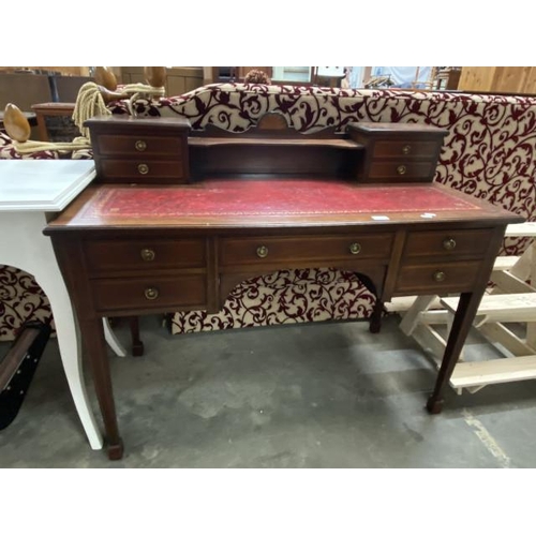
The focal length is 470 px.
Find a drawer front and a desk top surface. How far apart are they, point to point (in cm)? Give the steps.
Drawer front: pixel (303, 250), depth: about 120.4 cm
Desk top surface: pixel (271, 205), depth: about 125.7 cm
Difference in the image plane: about 14.9 cm
Depth difference = 125.7 - 120.4 = 5.3 cm
Distance = sqrt(difference in the image plane^2 + depth difference^2) = sqrt(14.9^2 + 5.3^2) = 15.8 cm
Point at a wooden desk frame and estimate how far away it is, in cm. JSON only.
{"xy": [264, 242], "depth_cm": 117.3}
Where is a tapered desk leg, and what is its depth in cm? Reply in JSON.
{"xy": [102, 383], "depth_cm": 126.9}
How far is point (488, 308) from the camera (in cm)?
161.7
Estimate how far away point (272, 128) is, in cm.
150.4
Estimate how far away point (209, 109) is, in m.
1.532
